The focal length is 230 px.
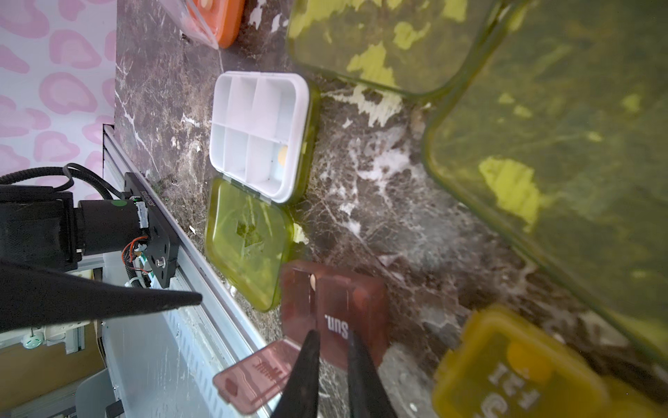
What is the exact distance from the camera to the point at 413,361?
0.108 meters

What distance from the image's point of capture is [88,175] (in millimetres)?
330

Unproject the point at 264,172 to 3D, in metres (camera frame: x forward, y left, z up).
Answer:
(0.154, 0.044, 0.023)

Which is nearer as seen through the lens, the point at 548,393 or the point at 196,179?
the point at 548,393

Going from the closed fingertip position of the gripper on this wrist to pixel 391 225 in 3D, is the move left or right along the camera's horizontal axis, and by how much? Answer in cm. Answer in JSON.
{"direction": "right", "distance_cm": 2.8}

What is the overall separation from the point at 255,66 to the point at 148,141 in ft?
0.824

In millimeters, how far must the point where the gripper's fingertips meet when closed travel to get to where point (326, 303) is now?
16

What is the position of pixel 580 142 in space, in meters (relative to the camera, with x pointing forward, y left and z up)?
(0.071, -0.075, 0.019)

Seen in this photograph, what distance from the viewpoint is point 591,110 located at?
2.70 inches

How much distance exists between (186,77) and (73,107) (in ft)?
1.353

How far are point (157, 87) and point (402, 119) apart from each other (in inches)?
12.77

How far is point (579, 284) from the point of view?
0.237 ft

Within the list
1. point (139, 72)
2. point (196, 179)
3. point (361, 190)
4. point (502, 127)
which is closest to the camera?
point (502, 127)

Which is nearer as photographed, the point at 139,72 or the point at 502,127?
the point at 502,127

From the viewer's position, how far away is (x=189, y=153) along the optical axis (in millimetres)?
243

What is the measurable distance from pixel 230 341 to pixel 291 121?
188 millimetres

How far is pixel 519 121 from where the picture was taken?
0.079 meters

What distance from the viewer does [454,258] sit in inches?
3.72

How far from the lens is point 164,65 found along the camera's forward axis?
0.270 metres

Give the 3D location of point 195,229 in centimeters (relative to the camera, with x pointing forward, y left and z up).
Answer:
(24.5, 14.2, -2.0)

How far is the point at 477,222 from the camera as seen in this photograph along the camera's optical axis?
0.292 ft

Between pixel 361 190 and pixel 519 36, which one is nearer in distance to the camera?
pixel 519 36

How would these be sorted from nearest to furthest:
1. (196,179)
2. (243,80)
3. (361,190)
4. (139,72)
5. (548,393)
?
(548,393) → (361,190) → (243,80) → (196,179) → (139,72)

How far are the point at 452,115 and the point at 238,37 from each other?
0.170 metres

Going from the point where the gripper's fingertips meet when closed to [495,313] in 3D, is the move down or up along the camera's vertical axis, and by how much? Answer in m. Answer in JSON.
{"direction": "up", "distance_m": 0.022}

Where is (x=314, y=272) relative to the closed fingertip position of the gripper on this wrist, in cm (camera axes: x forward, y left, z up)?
(1.9, 0.9, 2.2)

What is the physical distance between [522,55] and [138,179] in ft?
1.481
